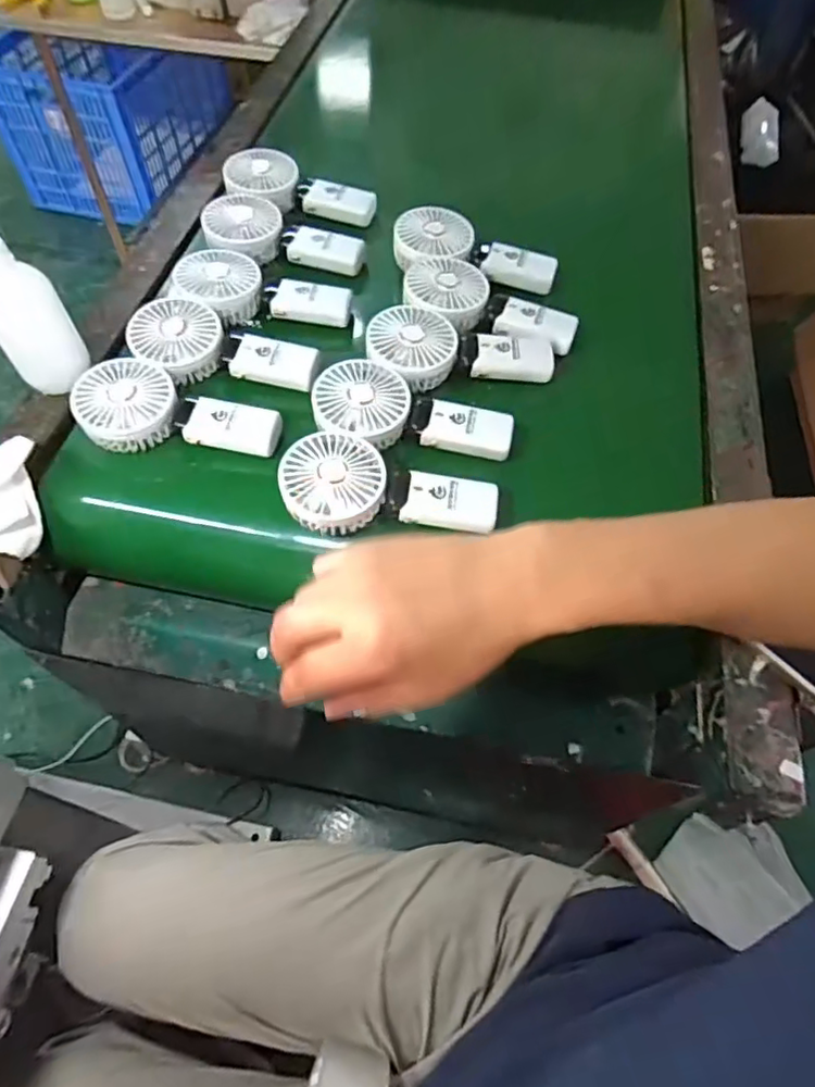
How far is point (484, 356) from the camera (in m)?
0.61
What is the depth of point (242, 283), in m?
0.66
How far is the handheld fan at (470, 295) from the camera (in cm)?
65.9
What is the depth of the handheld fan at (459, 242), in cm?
70.7
